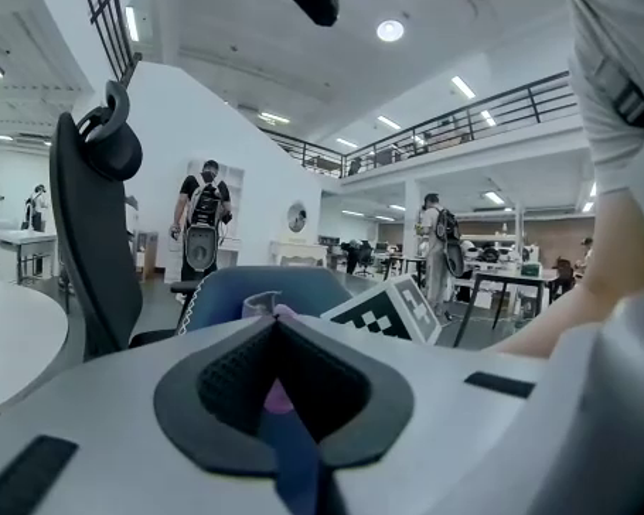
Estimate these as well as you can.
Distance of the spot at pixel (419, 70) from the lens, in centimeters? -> The spot at pixel (419, 70) lies at roughly 390.9 cm from the camera.
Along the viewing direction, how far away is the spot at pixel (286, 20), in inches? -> The spot at pixel (286, 20) sits 114.8 in from the camera.
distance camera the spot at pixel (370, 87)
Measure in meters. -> From the viewpoint of this photo, the spot at pixel (370, 87) is 4.867 m away.
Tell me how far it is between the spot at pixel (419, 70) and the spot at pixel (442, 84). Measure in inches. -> The spot at pixel (442, 84) lies at a distance from the spot at pixel (419, 70) of about 34.8 in.
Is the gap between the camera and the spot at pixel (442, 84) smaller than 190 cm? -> No.
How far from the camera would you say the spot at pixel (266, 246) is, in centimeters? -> In this image, the depth of the spot at pixel (266, 246) is roughly 335.5 cm.
